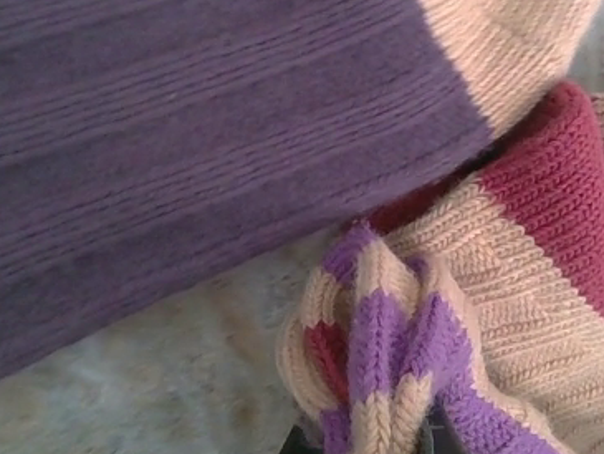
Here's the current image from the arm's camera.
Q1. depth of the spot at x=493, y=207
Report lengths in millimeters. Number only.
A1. 94

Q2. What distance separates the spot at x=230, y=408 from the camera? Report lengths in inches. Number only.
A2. 4.1

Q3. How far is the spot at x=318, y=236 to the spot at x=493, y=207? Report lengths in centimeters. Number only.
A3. 2.8

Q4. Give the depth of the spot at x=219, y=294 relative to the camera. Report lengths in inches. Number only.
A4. 3.9

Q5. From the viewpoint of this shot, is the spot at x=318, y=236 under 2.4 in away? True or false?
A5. False.

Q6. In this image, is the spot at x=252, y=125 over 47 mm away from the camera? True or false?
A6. True.

